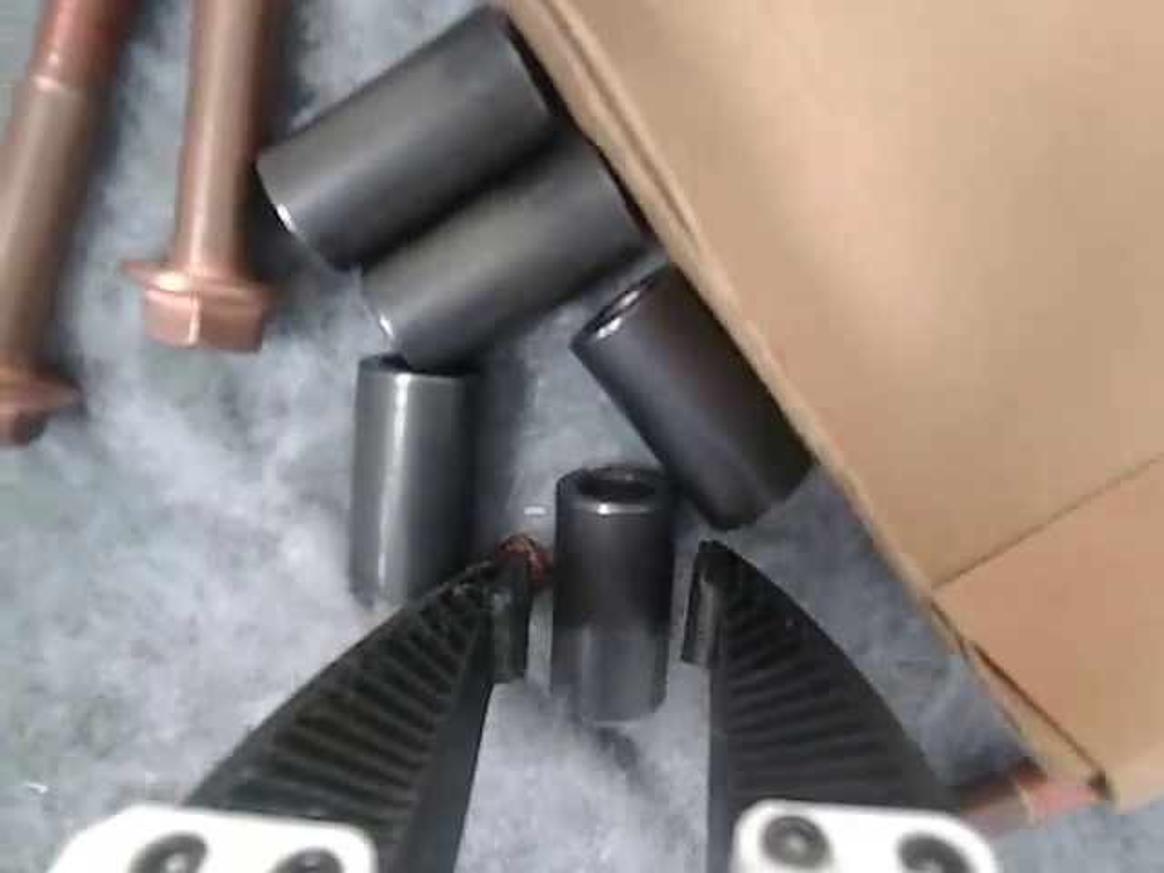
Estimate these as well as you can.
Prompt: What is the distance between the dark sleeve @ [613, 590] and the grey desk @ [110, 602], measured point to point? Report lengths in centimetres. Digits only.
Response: 8

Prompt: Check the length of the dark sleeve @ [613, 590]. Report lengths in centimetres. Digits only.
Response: 4

